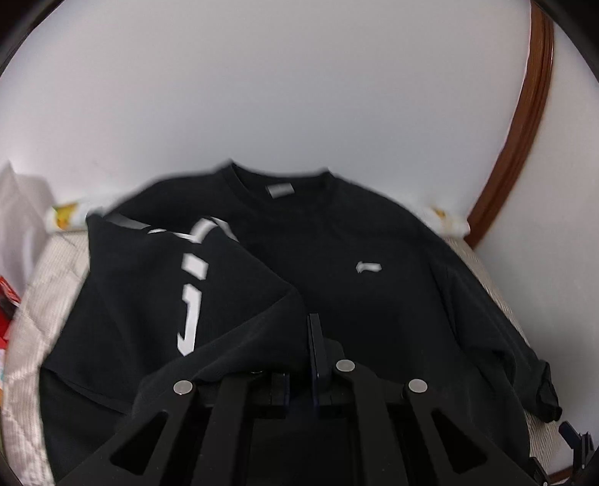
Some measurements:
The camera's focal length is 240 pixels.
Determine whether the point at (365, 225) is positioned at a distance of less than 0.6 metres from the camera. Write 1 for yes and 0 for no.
1

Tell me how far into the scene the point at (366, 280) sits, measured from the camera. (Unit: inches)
9.2 inches

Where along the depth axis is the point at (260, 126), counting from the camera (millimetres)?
290 millimetres

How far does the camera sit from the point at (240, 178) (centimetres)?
27.9 centimetres

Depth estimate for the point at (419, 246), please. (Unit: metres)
0.290 metres

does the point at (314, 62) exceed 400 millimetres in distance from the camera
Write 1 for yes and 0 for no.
0

